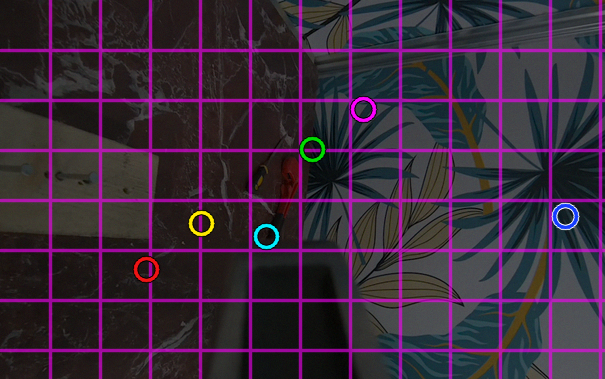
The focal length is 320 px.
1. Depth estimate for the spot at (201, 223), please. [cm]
Roughly 43.3 centimeters
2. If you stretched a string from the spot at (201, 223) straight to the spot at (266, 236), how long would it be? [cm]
Roughly 17.9 centimeters
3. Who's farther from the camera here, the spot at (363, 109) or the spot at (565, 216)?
The spot at (363, 109)
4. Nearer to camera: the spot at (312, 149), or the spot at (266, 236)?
The spot at (266, 236)
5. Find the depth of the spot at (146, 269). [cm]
Roughly 35.2 centimeters
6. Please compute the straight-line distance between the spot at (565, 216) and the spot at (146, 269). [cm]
Roughly 67.7 centimeters
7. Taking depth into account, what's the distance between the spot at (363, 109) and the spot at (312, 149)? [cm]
Roughly 14.8 centimeters
